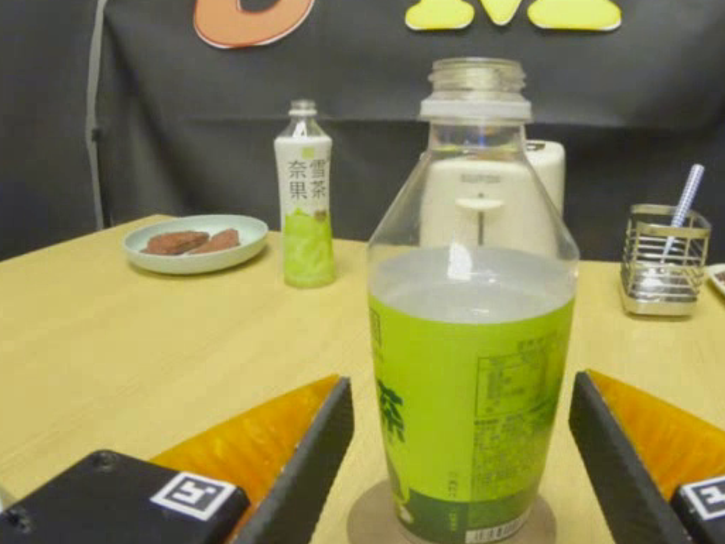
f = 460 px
Order the straw at <690, 192> and point <226, 75> by distance to the camera: which is closest?
=> The straw at <690, 192>
Which of the juice bottle at <472, 351> and point <605, 178> is the camera farther from?
=> Point <605, 178>
Looking at this photo, what's the depth of point <580, 342>, in cm?
=> ~35.0 cm
Estimate the depth separation of point <625, 434> relative to point <690, 465>. (in cm)
=> ~2.1 cm
From the camera, how far is point <248, 356>, in cm?
=> ~35.5 cm
Estimate the true distance between the juice bottle at <472, 351> and the straw at <690, 192>. (in cm)
=> ~41.5 cm
